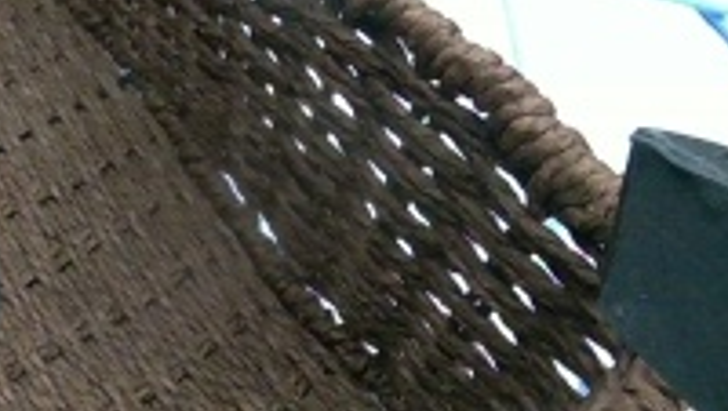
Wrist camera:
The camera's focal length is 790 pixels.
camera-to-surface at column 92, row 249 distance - 23.8 cm
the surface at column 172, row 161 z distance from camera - 26.2 cm
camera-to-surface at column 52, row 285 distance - 22.8 cm
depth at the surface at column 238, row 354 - 22.7 cm
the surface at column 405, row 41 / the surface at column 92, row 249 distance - 13.3 cm
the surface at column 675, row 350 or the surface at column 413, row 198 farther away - the surface at column 413, row 198
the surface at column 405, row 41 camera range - 15.2 cm
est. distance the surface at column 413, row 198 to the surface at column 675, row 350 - 8.5 cm
